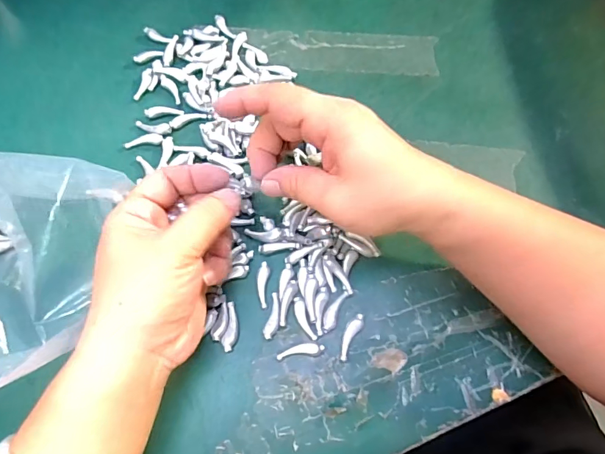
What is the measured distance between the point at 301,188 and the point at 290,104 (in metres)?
0.05

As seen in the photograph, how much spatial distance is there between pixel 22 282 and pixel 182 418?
0.14 m

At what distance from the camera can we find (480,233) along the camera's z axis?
0.22m

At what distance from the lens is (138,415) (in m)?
0.21

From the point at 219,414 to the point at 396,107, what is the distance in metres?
0.26

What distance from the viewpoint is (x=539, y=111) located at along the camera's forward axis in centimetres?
33.8

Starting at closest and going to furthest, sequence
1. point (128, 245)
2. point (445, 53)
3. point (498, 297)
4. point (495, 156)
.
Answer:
point (128, 245)
point (498, 297)
point (495, 156)
point (445, 53)

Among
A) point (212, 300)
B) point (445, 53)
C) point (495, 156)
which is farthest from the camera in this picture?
point (445, 53)

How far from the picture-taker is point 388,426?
253mm

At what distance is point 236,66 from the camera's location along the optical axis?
1.156 ft

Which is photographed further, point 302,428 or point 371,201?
point 302,428

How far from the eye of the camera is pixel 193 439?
251 millimetres

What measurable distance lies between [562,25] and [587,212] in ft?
0.59

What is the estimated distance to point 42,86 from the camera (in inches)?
14.15

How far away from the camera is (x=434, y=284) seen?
0.29 m

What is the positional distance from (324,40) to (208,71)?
105 millimetres

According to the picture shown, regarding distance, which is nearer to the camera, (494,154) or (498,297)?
(498,297)

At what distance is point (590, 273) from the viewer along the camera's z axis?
0.722 ft

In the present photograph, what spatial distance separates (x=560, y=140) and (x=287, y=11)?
0.26 meters

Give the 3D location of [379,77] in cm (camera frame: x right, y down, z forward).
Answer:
(6.5, -12.6, 35.8)

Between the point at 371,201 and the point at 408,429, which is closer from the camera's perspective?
the point at 371,201

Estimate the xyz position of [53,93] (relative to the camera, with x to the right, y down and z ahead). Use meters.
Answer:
(-0.208, -0.112, 0.357)

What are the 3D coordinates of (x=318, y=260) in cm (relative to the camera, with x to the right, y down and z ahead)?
(1.1, 2.3, 28.7)
